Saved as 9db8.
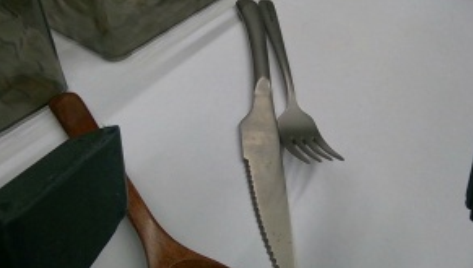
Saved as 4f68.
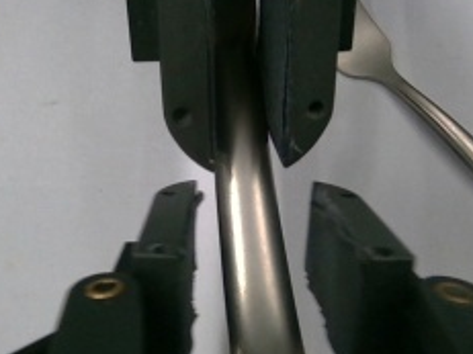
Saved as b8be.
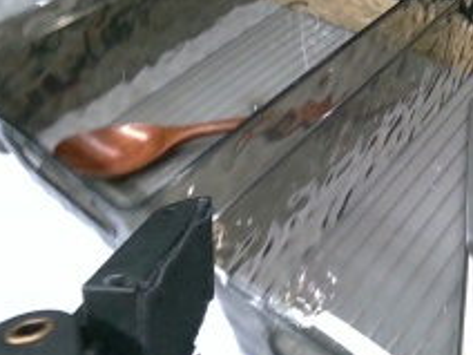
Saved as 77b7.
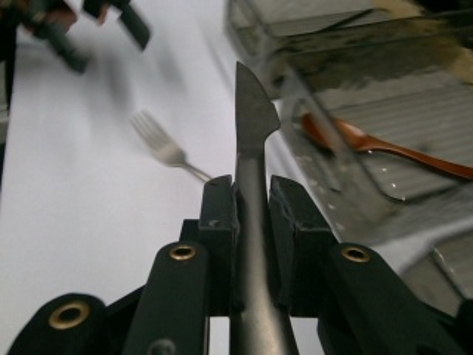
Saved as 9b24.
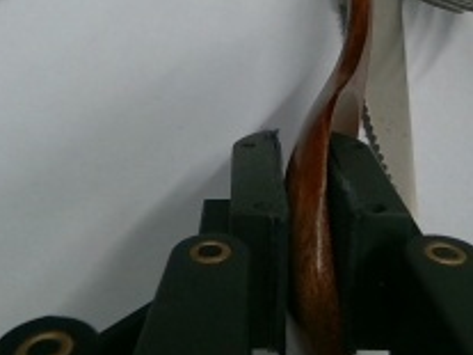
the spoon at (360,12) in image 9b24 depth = 11.5 cm
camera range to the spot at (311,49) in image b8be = 36.6 cm
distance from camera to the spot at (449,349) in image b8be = 19.8 cm
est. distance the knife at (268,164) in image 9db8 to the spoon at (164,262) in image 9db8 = 7.0 cm
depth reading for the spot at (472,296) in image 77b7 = 23.8 cm
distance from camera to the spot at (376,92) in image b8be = 22.9 cm
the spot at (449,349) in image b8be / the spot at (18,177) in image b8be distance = 27.2 cm
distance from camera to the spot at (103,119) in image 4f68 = 15.3 cm
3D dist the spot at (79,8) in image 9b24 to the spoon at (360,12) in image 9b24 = 8.4 cm
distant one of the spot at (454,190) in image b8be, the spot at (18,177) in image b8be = the spot at (18,177) in image b8be
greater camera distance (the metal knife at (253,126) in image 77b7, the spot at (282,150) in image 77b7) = the spot at (282,150) in image 77b7
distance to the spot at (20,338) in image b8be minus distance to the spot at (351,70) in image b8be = -17.7 cm
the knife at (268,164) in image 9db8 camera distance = 18.2 cm
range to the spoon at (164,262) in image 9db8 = 13.7 cm
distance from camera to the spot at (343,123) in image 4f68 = 15.5 cm
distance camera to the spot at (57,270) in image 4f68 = 13.7 cm
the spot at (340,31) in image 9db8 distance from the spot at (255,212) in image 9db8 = 18.0 cm
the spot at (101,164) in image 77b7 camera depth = 29.1 cm
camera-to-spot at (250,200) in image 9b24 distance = 8.1 cm
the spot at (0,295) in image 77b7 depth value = 21.8 cm
